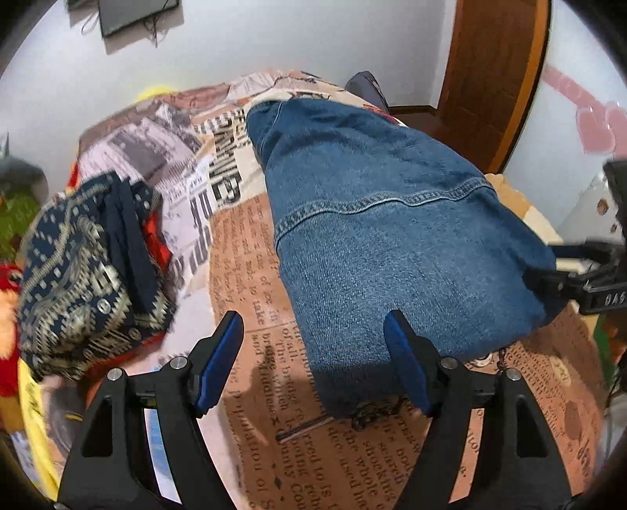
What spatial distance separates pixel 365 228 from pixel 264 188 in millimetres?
145

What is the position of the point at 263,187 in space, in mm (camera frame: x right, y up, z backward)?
(-56, 73, -257)

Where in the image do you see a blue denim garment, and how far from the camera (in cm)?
(376, 220), 16.0 cm

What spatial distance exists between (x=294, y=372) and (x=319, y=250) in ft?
0.280

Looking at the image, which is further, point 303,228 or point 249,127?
point 249,127

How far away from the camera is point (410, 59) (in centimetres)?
118.9

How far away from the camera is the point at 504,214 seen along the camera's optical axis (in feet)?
0.508

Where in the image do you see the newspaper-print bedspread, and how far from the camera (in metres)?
(251, 251), 0.219 metres

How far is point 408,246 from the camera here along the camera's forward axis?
14.8 centimetres

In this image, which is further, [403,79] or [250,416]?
[403,79]

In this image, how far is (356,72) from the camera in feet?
3.853

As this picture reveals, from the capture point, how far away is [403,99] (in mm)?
1482

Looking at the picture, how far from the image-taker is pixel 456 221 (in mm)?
161

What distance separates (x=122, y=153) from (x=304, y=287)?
0.427m

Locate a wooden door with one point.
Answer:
(494,79)

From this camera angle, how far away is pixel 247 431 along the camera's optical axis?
0.397 ft

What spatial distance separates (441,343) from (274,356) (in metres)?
0.113

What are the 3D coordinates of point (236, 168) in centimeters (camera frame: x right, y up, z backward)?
(-9.9, 10.7, -28.1)

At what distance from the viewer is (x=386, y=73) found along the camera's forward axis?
4.090 feet
